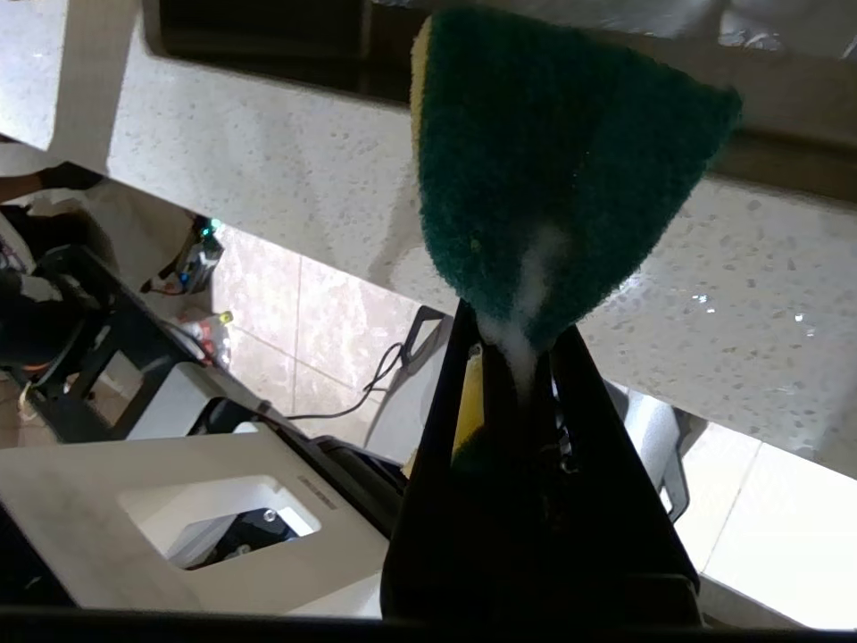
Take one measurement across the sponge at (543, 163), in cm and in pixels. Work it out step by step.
Physical span ≈ 4.8 cm
Opposite edges: (482, 318), (593, 39)
Span in pixels = sqrt((593 - 482)^2 + (318 - 39)^2) = 300 px
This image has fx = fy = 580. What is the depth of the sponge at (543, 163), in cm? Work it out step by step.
Depth = focal length * physical span / span in pixels = 580 * 4.8 / 300 = 9.3 cm
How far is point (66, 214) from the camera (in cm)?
215.8
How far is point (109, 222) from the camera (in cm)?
209.2
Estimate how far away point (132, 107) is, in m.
0.426
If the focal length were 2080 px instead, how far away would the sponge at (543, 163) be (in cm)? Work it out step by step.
Depth = focal length * physical span / span in pixels = 2080 * 4.8 / 300 = 33.3 cm
